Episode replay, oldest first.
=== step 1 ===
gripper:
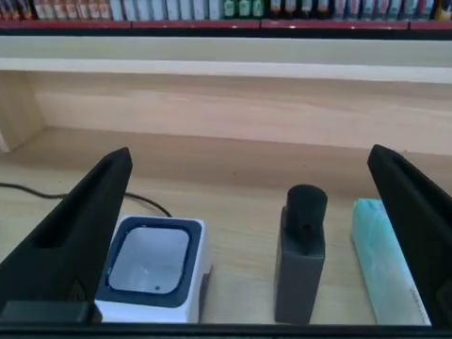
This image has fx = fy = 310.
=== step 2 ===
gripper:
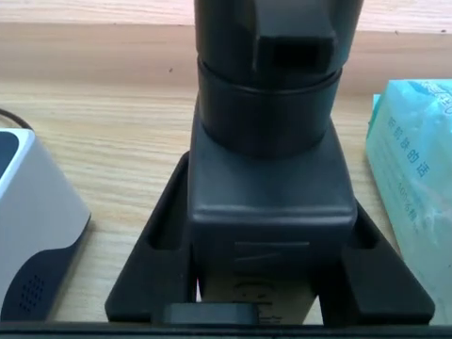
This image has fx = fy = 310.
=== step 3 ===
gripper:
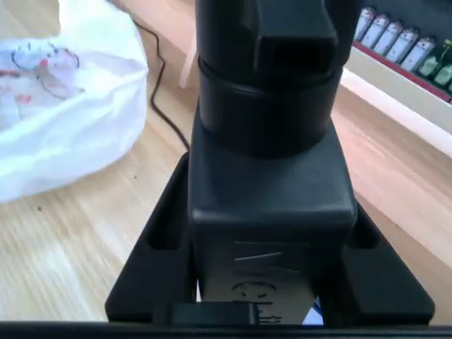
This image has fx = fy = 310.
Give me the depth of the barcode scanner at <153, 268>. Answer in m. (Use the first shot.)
about 0.276 m
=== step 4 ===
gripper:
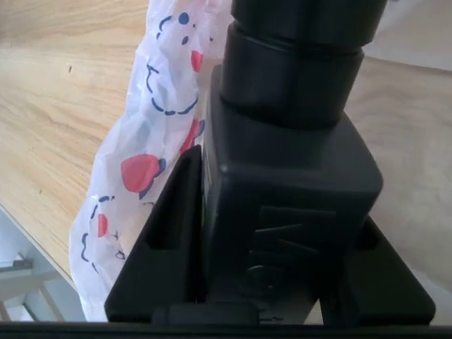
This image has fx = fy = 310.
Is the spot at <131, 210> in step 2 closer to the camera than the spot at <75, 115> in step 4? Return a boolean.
true
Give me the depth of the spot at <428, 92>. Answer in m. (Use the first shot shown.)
about 0.482 m
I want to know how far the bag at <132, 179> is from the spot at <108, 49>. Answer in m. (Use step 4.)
about 0.176 m
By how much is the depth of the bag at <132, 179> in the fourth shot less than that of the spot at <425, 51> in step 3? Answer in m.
1.538 m
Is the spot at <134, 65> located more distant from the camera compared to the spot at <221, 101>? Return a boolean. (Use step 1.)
false
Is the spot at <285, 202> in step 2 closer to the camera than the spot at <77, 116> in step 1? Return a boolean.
true
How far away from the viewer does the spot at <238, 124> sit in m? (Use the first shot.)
about 0.562 m
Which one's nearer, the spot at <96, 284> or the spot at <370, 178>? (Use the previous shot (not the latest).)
the spot at <96, 284>
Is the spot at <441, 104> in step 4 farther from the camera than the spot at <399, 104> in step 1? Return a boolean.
false
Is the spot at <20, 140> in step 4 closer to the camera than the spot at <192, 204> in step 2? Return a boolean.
false
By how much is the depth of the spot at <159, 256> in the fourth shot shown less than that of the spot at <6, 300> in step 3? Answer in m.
0.142 m
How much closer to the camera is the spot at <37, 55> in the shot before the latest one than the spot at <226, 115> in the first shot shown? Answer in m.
0.135 m
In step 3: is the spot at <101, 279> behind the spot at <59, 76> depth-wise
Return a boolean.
false
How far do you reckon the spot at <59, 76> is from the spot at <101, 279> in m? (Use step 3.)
about 0.320 m
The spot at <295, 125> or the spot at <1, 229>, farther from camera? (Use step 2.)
the spot at <1, 229>
